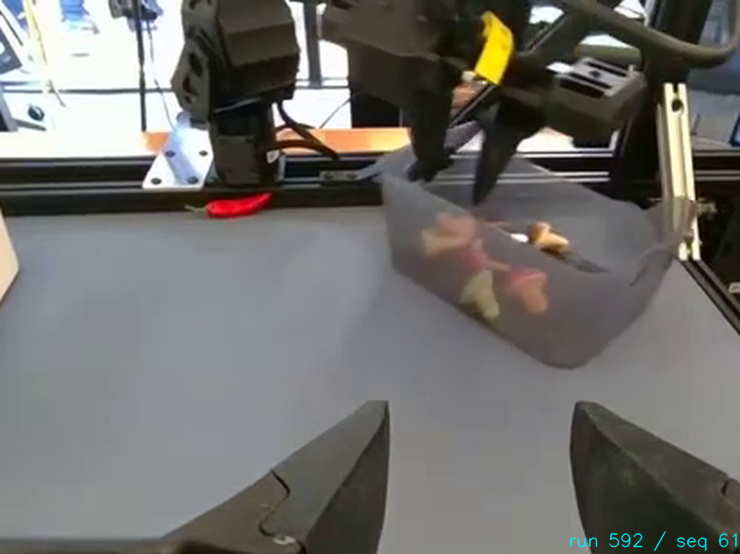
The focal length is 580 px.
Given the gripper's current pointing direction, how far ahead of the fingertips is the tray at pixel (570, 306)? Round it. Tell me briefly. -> Something like 9 inches.
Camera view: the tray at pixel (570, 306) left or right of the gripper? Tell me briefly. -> Right, judging by the image.
